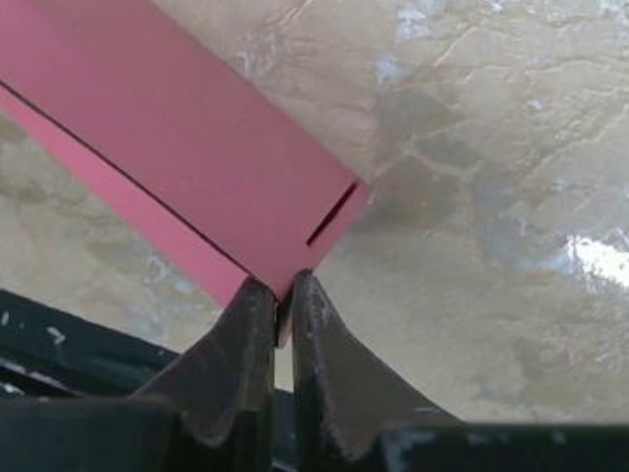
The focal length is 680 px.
Camera-to-pixel (432, 189) range?
=> about 22.6 centimetres
Camera-to-pixel (484, 348) range?
=> about 23.7 centimetres
Camera-to-pixel (398, 163) range?
=> about 22.6 centimetres
